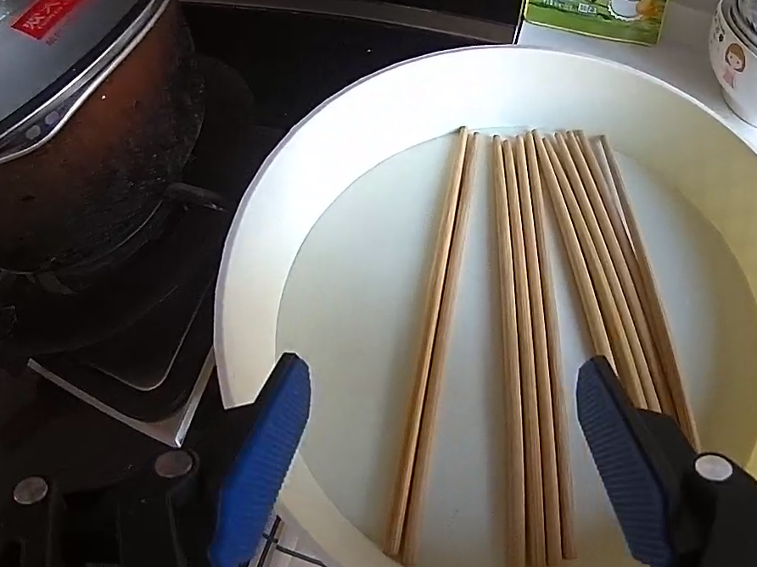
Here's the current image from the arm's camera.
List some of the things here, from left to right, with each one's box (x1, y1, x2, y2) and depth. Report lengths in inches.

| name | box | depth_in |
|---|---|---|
| wooden chopstick | [383, 128, 470, 559] | 7.4 |
| wooden chopstick | [511, 136, 563, 566] | 9.7 |
| wooden chopstick | [536, 137, 614, 363] | 10.2 |
| wooden chopstick | [547, 136, 657, 411] | 9.2 |
| wooden chopstick | [565, 131, 673, 414] | 11.3 |
| wooden chopstick | [596, 136, 700, 451] | 9.8 |

